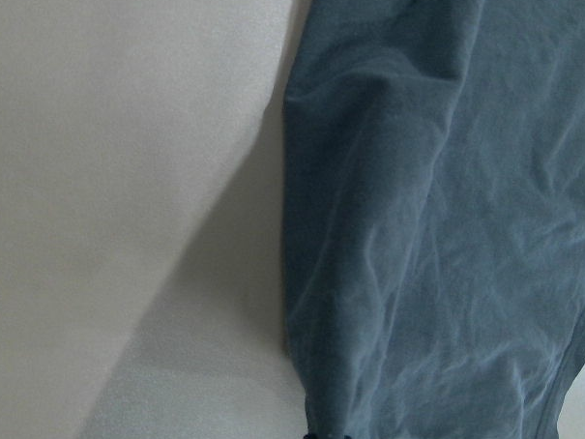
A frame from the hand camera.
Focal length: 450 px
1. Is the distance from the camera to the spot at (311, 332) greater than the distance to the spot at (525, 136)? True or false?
false
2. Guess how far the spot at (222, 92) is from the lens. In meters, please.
around 0.175 meters
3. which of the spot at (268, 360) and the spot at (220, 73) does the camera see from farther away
the spot at (268, 360)
